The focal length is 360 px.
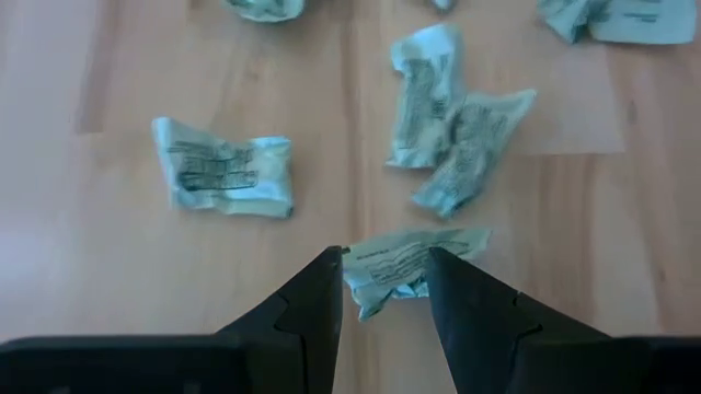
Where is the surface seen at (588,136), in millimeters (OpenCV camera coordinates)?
(86, -24, 129)

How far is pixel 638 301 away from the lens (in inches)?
4.49

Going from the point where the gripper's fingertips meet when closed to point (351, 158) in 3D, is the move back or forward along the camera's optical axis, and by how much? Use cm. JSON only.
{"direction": "forward", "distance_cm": 2.5}

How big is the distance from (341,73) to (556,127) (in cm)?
8.5

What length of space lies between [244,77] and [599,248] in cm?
14.8

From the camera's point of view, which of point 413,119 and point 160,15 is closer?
point 413,119

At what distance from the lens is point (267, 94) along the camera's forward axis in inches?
5.67

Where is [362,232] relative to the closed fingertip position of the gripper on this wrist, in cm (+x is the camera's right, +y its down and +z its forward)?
(-0.7, -0.8, 1.8)

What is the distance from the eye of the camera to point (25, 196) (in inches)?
5.58

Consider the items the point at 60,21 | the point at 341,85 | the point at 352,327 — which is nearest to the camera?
the point at 352,327

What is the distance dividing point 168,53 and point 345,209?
0.11 metres

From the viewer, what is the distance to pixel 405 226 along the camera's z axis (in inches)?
4.97

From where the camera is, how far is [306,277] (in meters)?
0.08

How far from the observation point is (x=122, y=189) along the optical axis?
13.9cm

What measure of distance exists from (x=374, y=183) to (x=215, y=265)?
65 millimetres

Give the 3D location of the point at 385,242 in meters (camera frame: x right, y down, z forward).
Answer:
(0.010, 0.014, 0.119)

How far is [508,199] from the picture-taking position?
0.13 metres

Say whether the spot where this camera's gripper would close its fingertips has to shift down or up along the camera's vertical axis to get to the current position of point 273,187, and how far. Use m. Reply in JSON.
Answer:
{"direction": "up", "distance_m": 0.024}

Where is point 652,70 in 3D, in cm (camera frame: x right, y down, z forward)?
(11.3, -4.9, 13.3)

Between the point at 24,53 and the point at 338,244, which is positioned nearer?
the point at 338,244

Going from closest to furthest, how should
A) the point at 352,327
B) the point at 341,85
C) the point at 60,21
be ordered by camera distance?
the point at 352,327, the point at 341,85, the point at 60,21

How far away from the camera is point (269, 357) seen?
0.139 feet

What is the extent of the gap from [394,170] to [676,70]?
0.11 m

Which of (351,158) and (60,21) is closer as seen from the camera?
(351,158)

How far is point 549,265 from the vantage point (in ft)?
0.39

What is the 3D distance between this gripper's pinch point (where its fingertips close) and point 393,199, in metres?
0.03

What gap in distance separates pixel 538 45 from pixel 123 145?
17.2 centimetres
